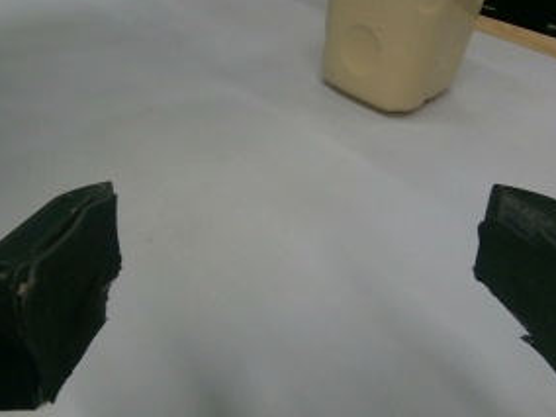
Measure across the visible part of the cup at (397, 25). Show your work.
True size ≈ 9.7 cm
Opposite edges: (328, 19), (472, 32)
Apparent size = sqrt((472 - 328)^2 + (32 - 19)^2) = 145 px
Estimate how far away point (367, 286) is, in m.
0.20
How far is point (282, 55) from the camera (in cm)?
36.4
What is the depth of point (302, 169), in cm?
25.6
